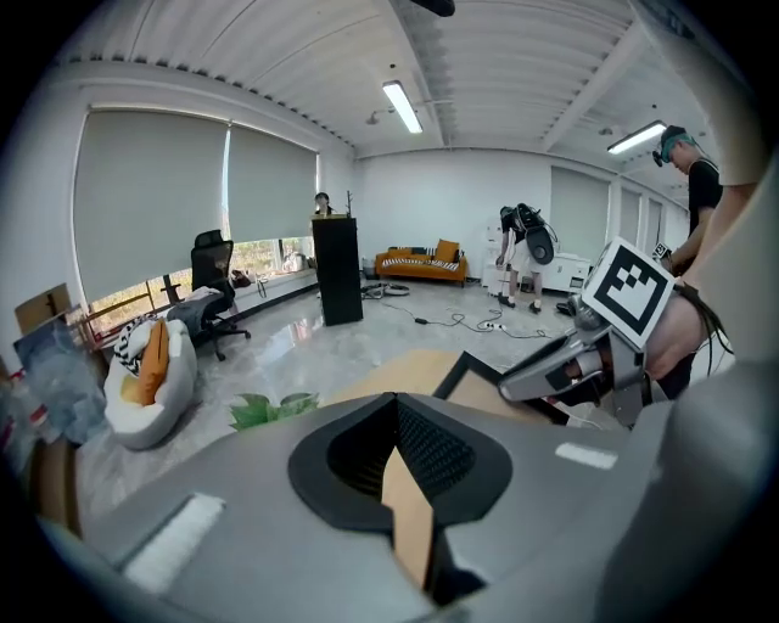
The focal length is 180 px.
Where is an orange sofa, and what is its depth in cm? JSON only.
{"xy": [419, 263], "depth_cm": 329.7}
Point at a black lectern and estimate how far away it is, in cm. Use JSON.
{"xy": [338, 270], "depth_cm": 164.6}
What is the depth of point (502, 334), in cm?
163.3
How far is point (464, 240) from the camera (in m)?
3.27
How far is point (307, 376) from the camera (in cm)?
115.2
